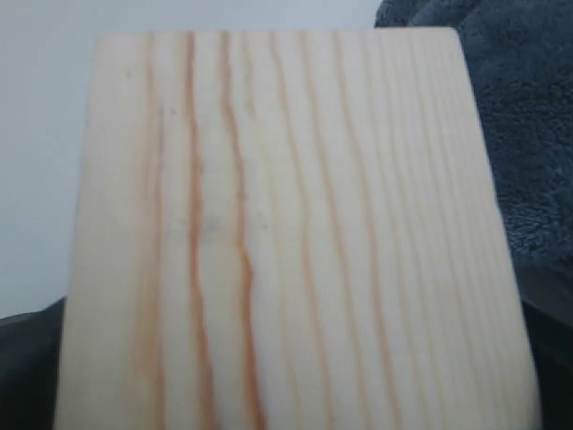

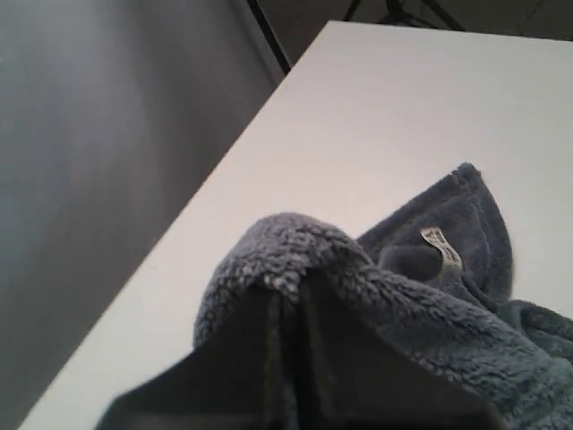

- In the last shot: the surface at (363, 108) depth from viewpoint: 56.2 centimetres
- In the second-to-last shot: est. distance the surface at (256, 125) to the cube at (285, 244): 2.0 centimetres
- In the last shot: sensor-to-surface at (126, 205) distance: 97.6 centimetres
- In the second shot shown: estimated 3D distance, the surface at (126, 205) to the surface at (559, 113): 82.5 centimetres
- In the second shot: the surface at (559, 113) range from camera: 44.4 centimetres
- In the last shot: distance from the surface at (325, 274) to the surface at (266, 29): 105.3 centimetres
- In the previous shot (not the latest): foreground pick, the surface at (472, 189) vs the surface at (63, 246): the surface at (472, 189)
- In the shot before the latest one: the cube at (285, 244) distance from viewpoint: 7.1 centimetres
